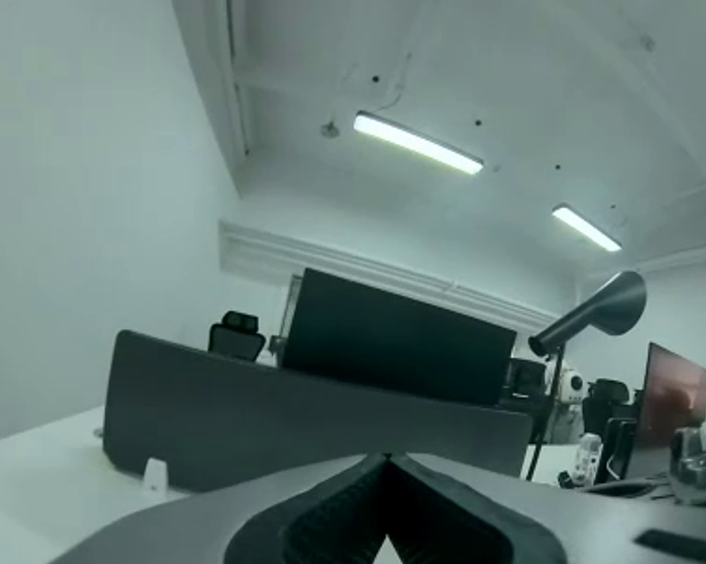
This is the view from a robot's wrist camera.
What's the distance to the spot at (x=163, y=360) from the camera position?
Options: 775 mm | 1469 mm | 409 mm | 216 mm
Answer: 409 mm
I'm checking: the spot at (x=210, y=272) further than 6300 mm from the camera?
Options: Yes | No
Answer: No
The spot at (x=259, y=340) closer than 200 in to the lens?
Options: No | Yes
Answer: Yes
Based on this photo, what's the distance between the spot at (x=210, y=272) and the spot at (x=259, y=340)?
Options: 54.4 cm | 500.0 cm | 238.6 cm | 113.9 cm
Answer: 113.9 cm
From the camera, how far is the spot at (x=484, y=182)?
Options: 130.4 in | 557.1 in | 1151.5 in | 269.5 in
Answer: 130.4 in
